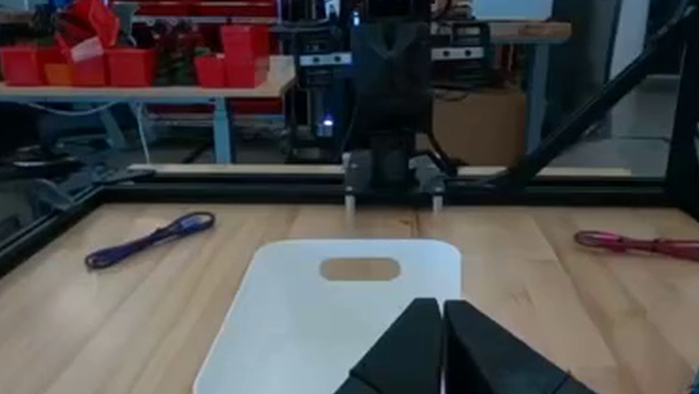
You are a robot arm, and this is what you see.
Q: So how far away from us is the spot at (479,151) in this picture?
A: approximately 238.5 cm
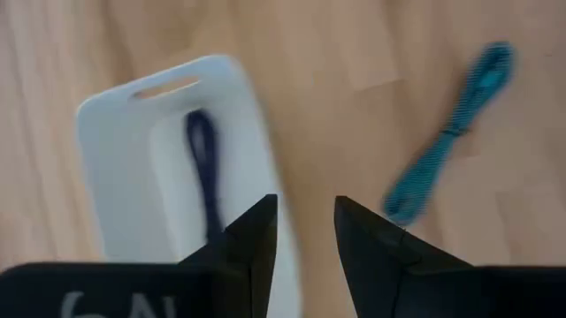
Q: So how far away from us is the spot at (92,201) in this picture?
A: approximately 22.1 cm
